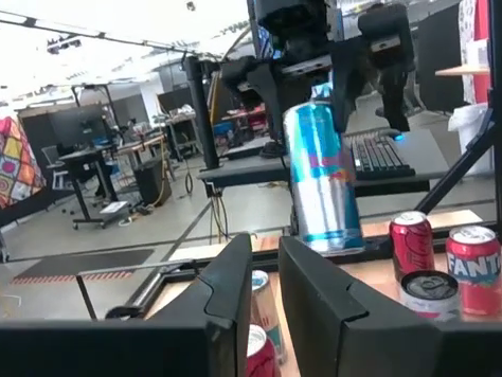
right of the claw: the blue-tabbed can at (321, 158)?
Yep
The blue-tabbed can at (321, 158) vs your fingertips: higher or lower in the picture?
Higher
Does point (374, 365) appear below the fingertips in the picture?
Yep
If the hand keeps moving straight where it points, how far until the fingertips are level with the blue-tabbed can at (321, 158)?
19.5 centimetres
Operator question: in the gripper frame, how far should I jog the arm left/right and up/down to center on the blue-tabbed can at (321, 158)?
6.6 centimetres right, then 2.1 centimetres down
